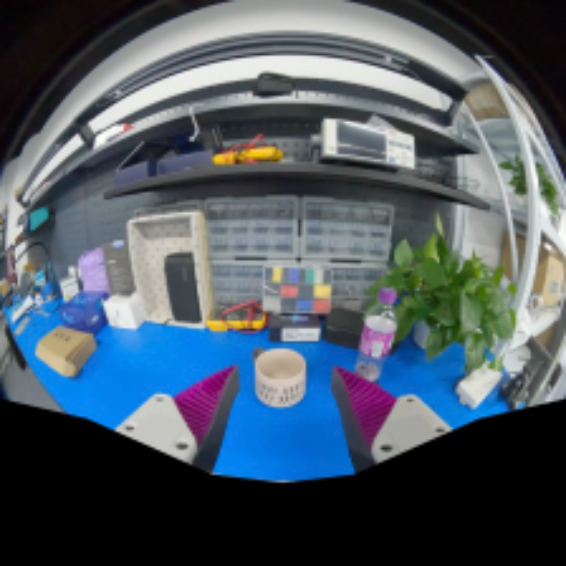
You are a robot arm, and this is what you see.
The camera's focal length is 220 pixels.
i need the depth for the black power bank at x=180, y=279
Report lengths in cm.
roughly 58.4 cm
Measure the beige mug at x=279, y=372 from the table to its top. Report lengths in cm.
roughly 9.1 cm
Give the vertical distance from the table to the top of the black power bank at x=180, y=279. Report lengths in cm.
roughly 22.5 cm
